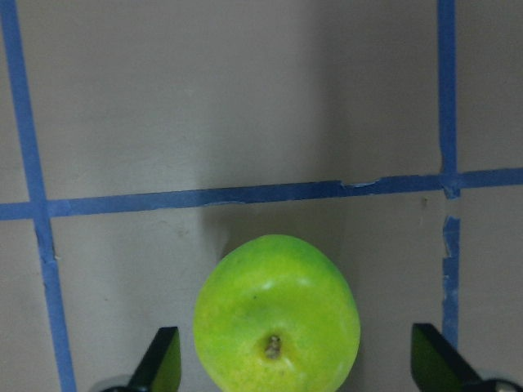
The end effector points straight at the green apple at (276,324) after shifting 7 mm left and 6 mm up.
